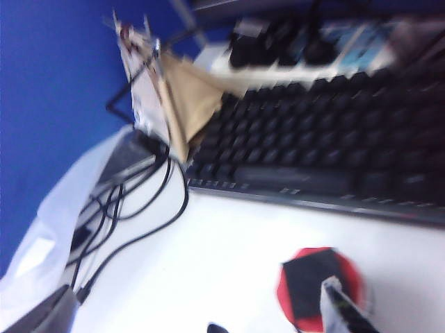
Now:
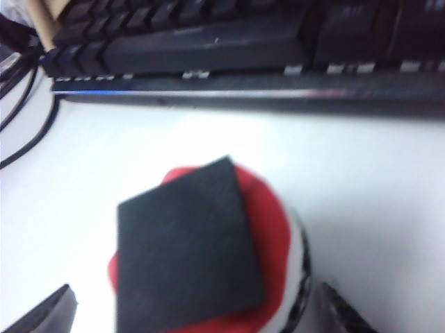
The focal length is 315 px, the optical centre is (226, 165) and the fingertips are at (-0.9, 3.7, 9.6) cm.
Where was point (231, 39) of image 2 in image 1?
[314, 178]
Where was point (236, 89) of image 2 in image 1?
[316, 202]
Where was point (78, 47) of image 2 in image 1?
[212, 165]
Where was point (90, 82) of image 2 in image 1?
[218, 185]
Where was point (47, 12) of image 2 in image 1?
[184, 137]
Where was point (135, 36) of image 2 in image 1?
[254, 167]
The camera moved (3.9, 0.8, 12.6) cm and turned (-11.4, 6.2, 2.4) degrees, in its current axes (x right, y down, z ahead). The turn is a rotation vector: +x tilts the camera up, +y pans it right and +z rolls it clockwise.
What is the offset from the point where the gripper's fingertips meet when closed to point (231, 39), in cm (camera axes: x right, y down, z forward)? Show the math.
Match in image 1: (314, 178)
Lens distortion: small
Corrected for the turn = (314, 178) rotated by (11.4, -6.2, -2.4) degrees = (278, 112)
Parallax in y = 112 − 39 = 73 px
Pixels from centre = 112 − 165 = -53 px
Depth = (focal length × move down − pixels from centre × move ahead) / parallax = (315 × 0.8 − (-53) × 12.6) / 73 = (252 − (-667.8)) / 73 = 919.8 / 73 = 12.6 cm
Right of the camera = (x − centre x) × depth / focal length = (231 − 226) × 12.6 / 315 = 0.2 cm
Down from the camera = (y − centre y) × depth / focal length = (39 − 165) × 12.6 / 315 = -5.0 cm
Offset = (right, down, depth) − fingertips = (0.2, -5.0, 12.6) − (-0.9, 3.7, 9.6) = (1.1, -8.7, 3.0) cm
Would closing now pinch that exact spot? no
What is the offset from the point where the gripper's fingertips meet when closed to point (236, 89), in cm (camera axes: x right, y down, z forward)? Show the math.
Match in image 1: (316, 202)
Lens distortion: small
Corrected for the turn = (316, 202) rotated by (11.4, -6.2, -2.4) degrees = (280, 136)
Parallax in y = 136 − 89 = 47 px
Pixels from centre = 136 − 165 = -29 px
Depth = (focal length × move down − pixels from centre × move ahead) / parallax = (315 × 0.8 − (-29) × 12.6) / 47 = (252 − (-365.4)) / 47 = 617.4 / 47 = 13.1 cm
Right of the camera = (x − centre x) × depth / focal length = (236 − 226) × 13.1 / 315 = 0.4 cm
Down from the camera = (y − centre y) × depth / focal length = (89 − 165) × 13.1 / 315 = -3.2 cm
Offset = (right, down, depth) − fingertips = (0.4, -3.2, 13.1) − (-0.9, 3.7, 9.6) = (1.3, -6.9, 3.5) cm
Would closing now pinch that exact spot? no
